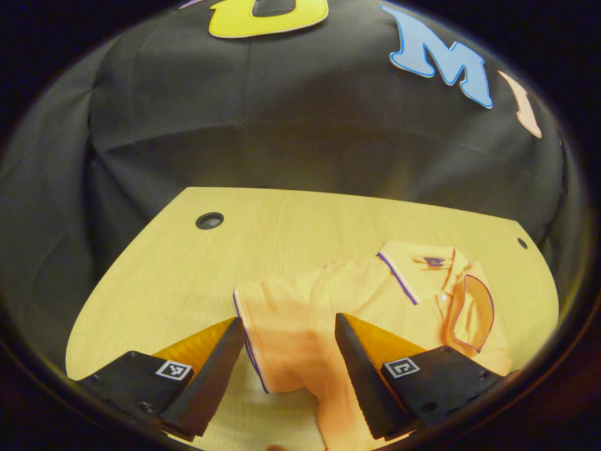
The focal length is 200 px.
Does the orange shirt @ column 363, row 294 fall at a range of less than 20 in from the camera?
Yep
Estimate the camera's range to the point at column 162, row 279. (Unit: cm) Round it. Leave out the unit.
23
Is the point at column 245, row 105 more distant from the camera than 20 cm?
Yep
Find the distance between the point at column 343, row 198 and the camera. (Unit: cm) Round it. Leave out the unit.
44
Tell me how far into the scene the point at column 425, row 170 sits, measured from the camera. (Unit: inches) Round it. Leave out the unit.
16
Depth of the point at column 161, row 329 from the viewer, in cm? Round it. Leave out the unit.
16
